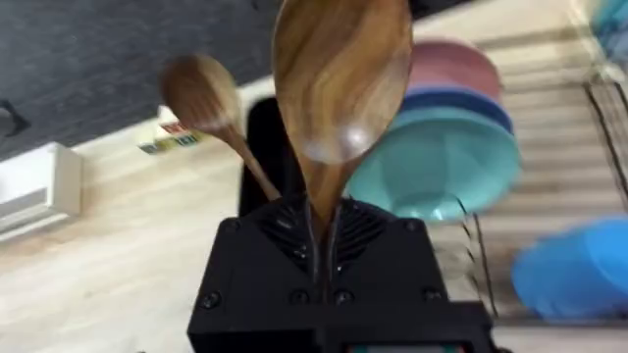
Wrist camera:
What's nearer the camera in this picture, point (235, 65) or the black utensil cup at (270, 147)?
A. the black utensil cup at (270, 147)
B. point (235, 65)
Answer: A. the black utensil cup at (270, 147)
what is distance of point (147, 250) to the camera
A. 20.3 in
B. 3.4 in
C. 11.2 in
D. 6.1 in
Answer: A. 20.3 in
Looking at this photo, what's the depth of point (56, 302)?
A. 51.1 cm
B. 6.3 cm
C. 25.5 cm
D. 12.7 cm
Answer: A. 51.1 cm
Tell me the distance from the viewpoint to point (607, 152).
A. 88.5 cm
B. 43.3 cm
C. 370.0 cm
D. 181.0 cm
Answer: B. 43.3 cm
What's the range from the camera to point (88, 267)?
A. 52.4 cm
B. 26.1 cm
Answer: A. 52.4 cm
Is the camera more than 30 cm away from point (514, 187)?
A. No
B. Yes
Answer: B. Yes
